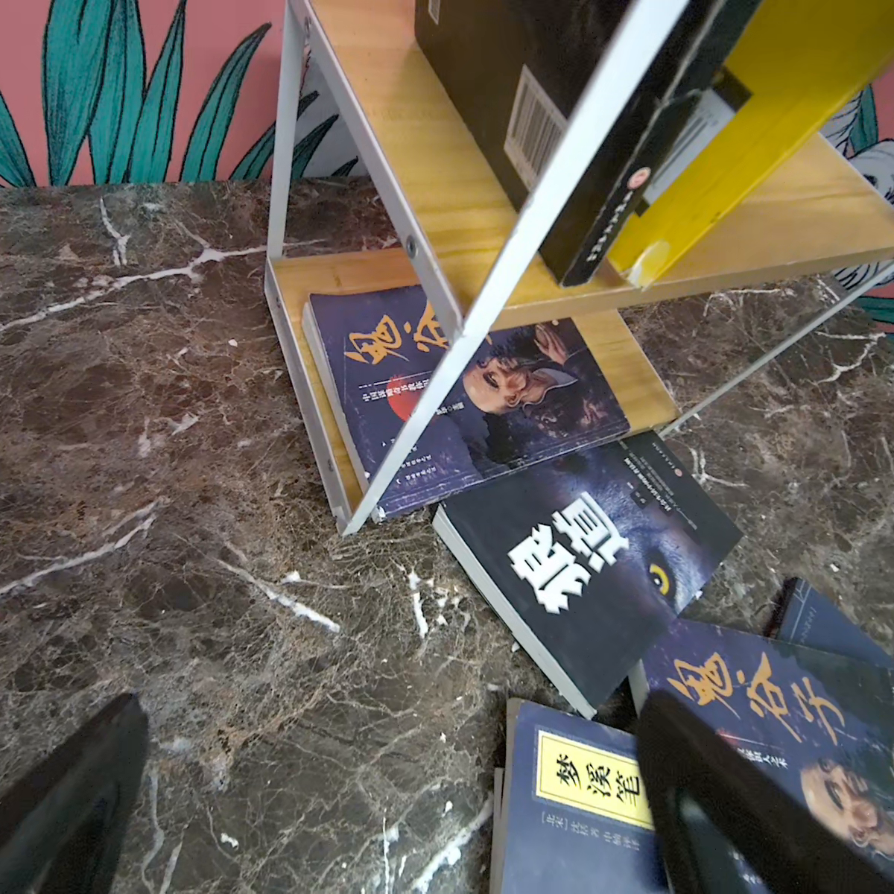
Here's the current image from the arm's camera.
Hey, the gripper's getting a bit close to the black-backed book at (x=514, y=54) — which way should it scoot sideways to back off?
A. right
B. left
B. left
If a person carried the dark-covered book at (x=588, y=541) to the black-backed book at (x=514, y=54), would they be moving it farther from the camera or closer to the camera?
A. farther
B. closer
B. closer
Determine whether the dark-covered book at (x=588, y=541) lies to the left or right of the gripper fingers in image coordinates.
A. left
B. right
B. right
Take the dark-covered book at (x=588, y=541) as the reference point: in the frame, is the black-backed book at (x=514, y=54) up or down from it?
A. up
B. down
A. up
